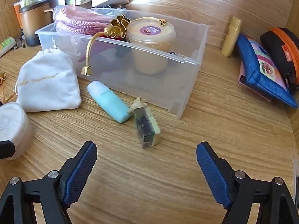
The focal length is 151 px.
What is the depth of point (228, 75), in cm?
26.3
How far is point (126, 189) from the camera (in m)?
0.119
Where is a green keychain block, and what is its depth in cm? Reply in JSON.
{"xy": [146, 125], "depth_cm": 14.3}
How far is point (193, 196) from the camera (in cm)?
11.7
